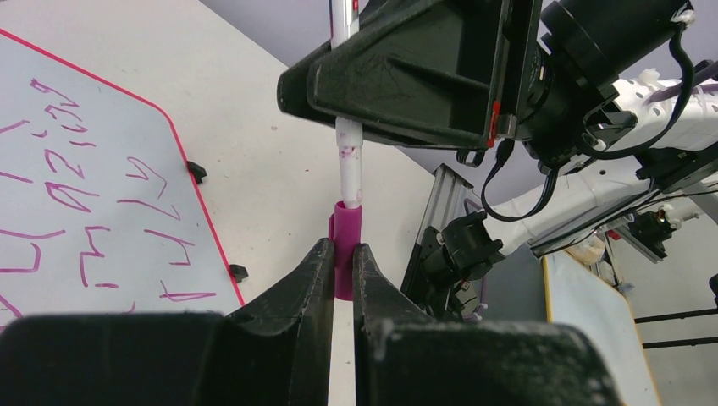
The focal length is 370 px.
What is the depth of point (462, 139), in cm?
14.7
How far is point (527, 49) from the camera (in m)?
0.16
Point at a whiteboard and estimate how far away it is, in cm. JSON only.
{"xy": [587, 304], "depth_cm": 80.2}
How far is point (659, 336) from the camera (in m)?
2.07
